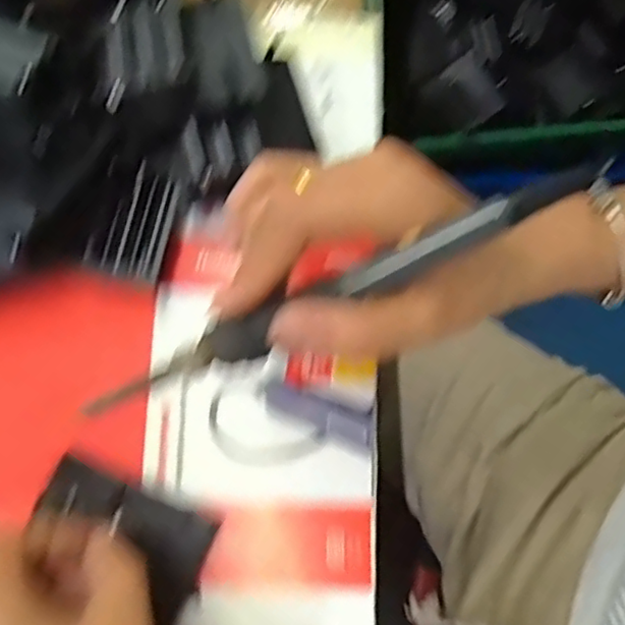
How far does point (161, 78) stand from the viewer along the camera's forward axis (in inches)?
11.97

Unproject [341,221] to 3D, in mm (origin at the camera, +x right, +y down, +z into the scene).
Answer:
(10, -31, 229)

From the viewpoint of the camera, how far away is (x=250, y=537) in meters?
0.304

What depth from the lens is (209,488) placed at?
30.9 centimetres

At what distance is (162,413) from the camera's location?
0.317 metres

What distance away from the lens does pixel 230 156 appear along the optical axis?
318 mm

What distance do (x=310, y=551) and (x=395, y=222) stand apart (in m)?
0.159

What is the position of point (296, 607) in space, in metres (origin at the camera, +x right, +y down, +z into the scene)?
(-0.007, 0.130, 0.296)

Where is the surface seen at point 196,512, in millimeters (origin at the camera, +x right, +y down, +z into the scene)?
(-53, 91, 306)

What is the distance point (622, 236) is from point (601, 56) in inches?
26.90

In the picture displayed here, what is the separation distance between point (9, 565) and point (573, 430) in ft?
1.201

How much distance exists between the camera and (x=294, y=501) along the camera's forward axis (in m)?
0.308

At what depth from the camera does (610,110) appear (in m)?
0.849

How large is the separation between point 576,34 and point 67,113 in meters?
0.772

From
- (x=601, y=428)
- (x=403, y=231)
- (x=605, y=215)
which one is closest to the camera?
(x=403, y=231)

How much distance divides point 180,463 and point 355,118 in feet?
0.643

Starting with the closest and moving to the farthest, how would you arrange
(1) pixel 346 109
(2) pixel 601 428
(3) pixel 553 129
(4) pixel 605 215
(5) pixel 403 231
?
1. (5) pixel 403 231
2. (4) pixel 605 215
3. (1) pixel 346 109
4. (2) pixel 601 428
5. (3) pixel 553 129

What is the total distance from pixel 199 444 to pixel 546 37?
30.05 inches

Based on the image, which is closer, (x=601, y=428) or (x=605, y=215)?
(x=605, y=215)

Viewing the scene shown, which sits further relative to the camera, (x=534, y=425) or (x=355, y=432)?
(x=534, y=425)

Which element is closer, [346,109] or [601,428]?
[346,109]

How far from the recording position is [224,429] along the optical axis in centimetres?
31.7

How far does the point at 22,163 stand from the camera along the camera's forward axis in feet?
1.002
